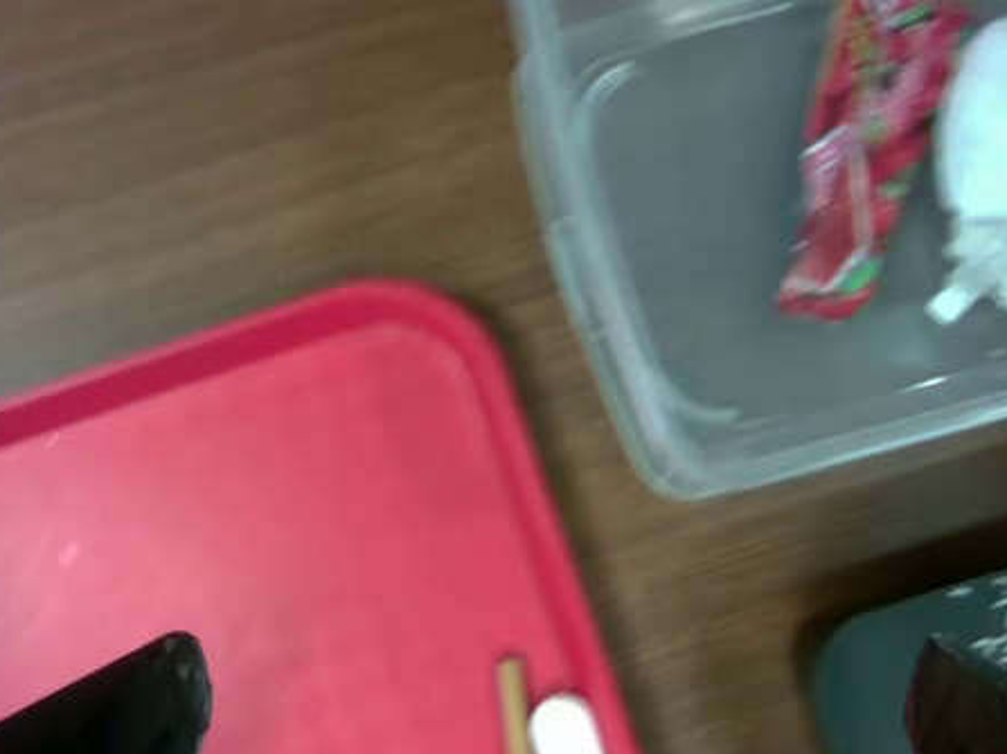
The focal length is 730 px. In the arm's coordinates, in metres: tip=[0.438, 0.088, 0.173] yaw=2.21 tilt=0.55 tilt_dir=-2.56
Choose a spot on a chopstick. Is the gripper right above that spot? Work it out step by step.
Chopstick: at (510, 667)
Where the gripper would land: (541, 559)
Offset right in the image ≈ -0.012 m
Offset up in the image ≈ -0.040 m
Image right, in the arm's axes = (cos(yaw), sin(yaw)) = (cos(2.21), sin(2.21)) = (-0.597, 0.803)
Image up, in the arm's axes = (-sin(yaw), cos(yaw)) = (-0.803, -0.597)
Move = offset right × image right + offset up × image up = -0.012 × (-0.597, 0.803) + (-0.040) × (-0.803, -0.597) = (0.039, 0.014) m
Target = tip + move = (0.438, 0.088) + (0.039, 0.014) = (0.477, 0.102) m
Distance to move = √(0.039² + 0.014²) = 0.041 m
Lined up (within 0.02 m)? 0.041 ≥ 0.02, so no
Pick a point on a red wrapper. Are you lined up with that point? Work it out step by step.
Red wrapper: at (895, 37)
Where the gripper would land: (541, 559)
Offset right in the image ≈ 0.131 m
Offset up in the image ≈ 0.195 m
Image right, in the arm's axes = (cos(yaw), sin(yaw)) = (cos(2.21), sin(2.21)) = (-0.597, 0.803)
Image up, in the arm's axes = (-sin(yaw), cos(yaw)) = (-0.803, -0.597)
Move = offset right × image right + offset up × image up = 0.131 × (-0.597, 0.803) + 0.195 × (-0.803, -0.597) = (-0.235, -0.011) m
Target = tip + move = (0.438, 0.088) + (-0.235, -0.011) = (0.203, 0.077) m
Distance to move = √((-0.235)² + (-0.011)²) = 0.235 m
Lined up (within 0.02 m)? 0.235 ≥ 0.02, so no
